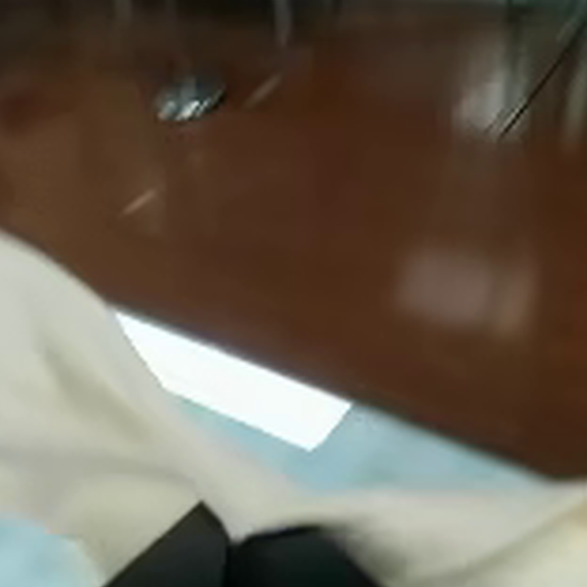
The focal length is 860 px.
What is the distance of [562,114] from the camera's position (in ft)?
6.14

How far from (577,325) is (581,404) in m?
0.17

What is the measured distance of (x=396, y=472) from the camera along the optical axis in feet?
2.80

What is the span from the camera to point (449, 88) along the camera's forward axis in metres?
2.01

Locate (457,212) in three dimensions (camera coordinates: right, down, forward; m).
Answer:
(0.311, -0.154, 1.687)

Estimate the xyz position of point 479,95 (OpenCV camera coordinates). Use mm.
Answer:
(409, -436, 1971)

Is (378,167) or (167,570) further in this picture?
(378,167)

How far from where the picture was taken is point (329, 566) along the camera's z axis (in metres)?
0.15

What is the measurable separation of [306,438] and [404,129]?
116.1cm

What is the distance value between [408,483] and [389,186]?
102.3cm

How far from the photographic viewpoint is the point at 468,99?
6.455 ft

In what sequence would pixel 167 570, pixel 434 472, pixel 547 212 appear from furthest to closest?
pixel 547 212 > pixel 434 472 > pixel 167 570

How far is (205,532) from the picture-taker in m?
0.16

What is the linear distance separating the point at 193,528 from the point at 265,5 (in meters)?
2.42

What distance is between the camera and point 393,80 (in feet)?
6.78

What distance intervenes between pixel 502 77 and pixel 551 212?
49.7cm

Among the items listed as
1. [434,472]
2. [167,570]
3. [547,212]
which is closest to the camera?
[167,570]

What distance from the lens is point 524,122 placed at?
1871mm

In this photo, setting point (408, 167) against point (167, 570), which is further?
point (408, 167)

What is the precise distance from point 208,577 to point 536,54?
82.40 inches

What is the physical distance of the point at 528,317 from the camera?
57.42 inches

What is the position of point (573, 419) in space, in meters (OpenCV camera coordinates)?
(0.410, 0.186, 1.292)
